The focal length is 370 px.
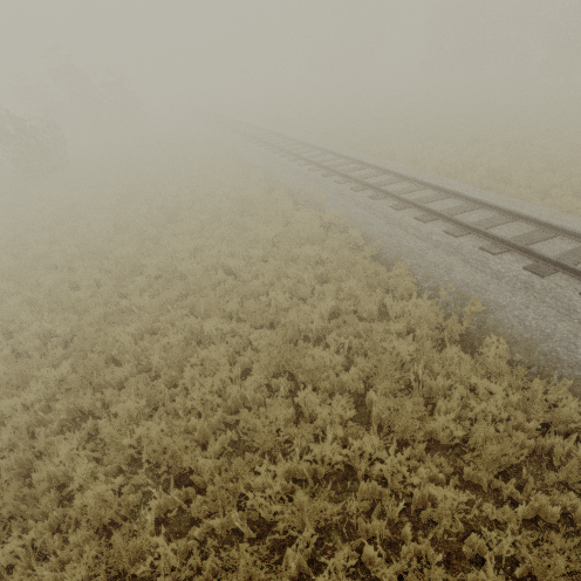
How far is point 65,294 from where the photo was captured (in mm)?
9547

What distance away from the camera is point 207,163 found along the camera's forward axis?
21606mm

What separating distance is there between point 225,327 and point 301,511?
4.07 m

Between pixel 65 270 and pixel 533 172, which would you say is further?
pixel 533 172

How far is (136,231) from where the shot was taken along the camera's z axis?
13.1m

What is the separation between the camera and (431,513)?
14.0 ft

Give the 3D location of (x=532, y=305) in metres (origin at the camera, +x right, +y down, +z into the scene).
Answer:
(4.62, 0.30, 7.14)

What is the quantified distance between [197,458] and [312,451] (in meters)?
1.66

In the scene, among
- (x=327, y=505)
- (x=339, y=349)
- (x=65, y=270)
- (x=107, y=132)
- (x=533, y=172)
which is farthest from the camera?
(x=107, y=132)

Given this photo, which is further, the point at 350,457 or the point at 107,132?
the point at 107,132

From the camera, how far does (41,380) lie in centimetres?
672

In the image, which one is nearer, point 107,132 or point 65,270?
point 65,270

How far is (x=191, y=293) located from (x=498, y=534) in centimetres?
755

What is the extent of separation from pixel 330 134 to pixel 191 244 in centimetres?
1763

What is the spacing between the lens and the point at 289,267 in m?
9.87

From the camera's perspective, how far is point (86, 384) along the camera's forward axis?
6763 mm

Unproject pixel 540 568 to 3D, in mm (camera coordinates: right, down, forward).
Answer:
(2591, 2888, 3683)

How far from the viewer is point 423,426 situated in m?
5.15

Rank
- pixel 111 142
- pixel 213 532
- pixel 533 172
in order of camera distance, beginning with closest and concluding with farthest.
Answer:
pixel 213 532
pixel 533 172
pixel 111 142
